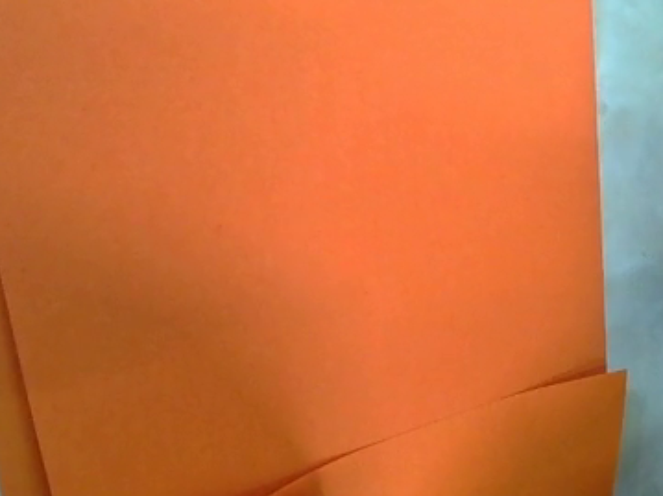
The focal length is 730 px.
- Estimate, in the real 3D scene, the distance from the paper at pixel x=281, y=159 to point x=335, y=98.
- 1.1 cm
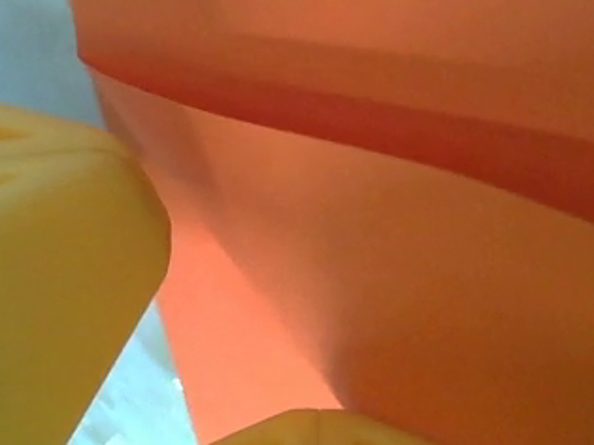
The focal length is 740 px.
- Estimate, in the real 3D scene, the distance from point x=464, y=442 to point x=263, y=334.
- 3.4 cm
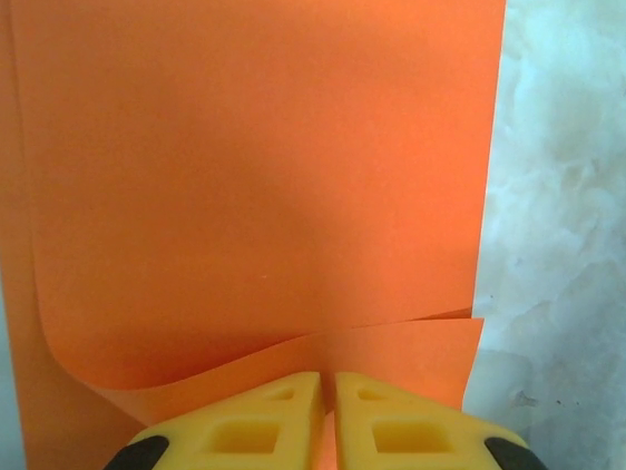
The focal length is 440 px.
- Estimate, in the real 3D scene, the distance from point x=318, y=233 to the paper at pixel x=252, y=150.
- 2.0 cm
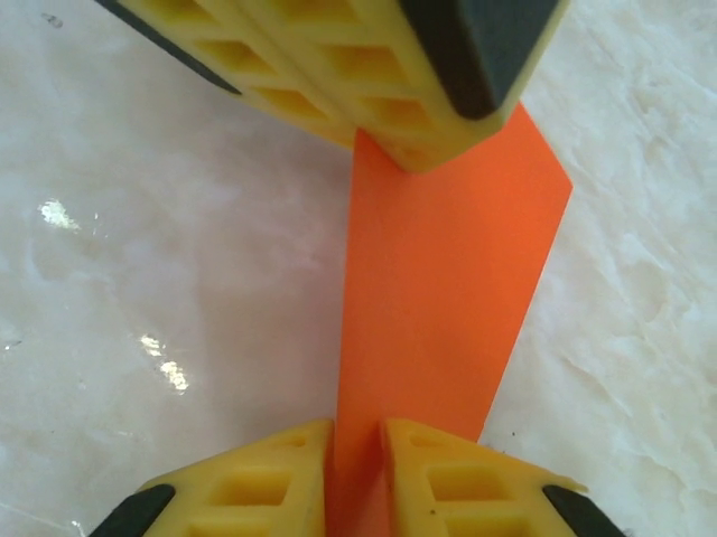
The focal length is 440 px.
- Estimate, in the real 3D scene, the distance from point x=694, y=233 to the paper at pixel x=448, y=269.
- 15.1 cm
